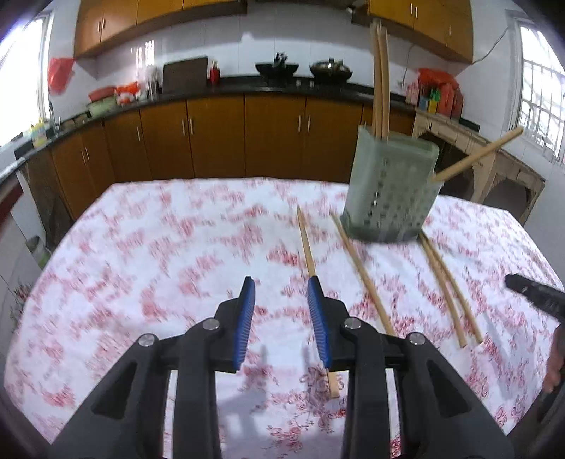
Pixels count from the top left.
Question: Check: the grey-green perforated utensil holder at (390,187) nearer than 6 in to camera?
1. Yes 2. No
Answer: 2.

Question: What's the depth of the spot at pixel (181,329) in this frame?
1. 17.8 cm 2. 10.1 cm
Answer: 1.

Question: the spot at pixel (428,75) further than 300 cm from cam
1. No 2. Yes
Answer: 1.

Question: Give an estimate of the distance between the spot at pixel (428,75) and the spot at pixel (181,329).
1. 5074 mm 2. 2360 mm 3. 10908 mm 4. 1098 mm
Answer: 2.

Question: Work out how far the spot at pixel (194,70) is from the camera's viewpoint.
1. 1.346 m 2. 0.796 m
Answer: 1.

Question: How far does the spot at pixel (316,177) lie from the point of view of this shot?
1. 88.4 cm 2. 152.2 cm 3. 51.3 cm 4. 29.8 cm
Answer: 2.

